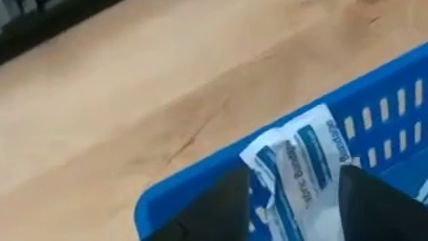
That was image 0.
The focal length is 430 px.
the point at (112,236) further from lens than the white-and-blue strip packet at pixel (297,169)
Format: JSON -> {"result": true}
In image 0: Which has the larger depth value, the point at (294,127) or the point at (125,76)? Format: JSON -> {"result": "point at (125,76)"}
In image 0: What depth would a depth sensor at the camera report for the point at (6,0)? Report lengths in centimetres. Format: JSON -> {"result_cm": 28.2}
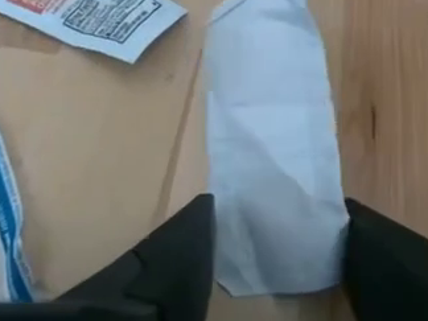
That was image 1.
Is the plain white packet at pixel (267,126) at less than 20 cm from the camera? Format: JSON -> {"result": true}
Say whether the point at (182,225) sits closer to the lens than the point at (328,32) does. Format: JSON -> {"result": true}
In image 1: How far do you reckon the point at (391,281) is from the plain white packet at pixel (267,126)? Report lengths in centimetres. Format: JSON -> {"result_cm": 4.9}
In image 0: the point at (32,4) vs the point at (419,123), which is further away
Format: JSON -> {"result": "point at (32,4)"}
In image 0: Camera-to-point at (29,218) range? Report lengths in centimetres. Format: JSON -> {"result_cm": 22.7}
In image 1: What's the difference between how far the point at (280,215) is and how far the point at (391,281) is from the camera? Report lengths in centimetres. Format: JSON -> {"result_cm": 2.6}
